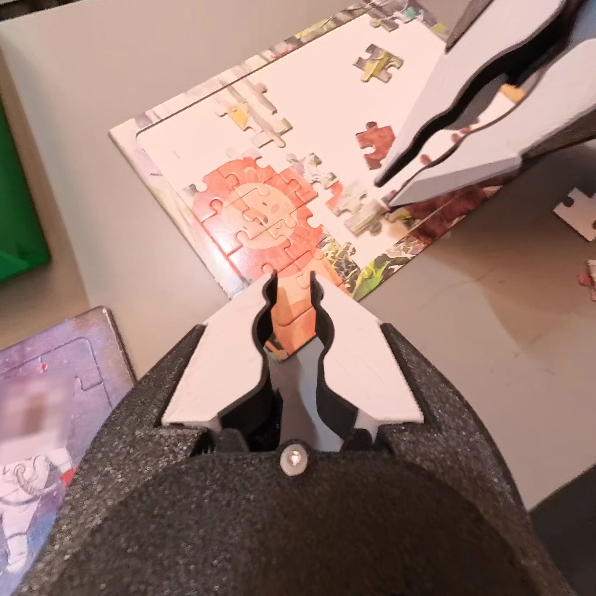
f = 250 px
Query: Given the surface at column 143, row 2 and the surface at column 172, row 413, return the one farther from the camera.
Result: the surface at column 143, row 2
Query: Find which of the surface at column 515, row 532 and the surface at column 155, row 28 lies farther from the camera.
Result: the surface at column 155, row 28
Query: What is the depth value of the surface at column 413, row 260? No need to be exact. Spell it out.
Result: eighteen centimetres
Query: Quick one: depth of the surface at column 564, row 423? No need to be exact. Spell it out.
Result: fifteen centimetres
Query: What distance is the surface at column 163, row 39 from the camera at? No need to be exact. Spell it out.
Result: twenty-two centimetres
Query: I'd like to know the distance between the surface at column 143, row 2 and the surface at column 564, row 423. No need to be exact. Spell it out.
Result: forty-six centimetres
Query: Straight-line distance, the surface at column 155, row 28 to the surface at column 172, row 413? No need to be exact. Spell it out.
Result: thirty-two centimetres
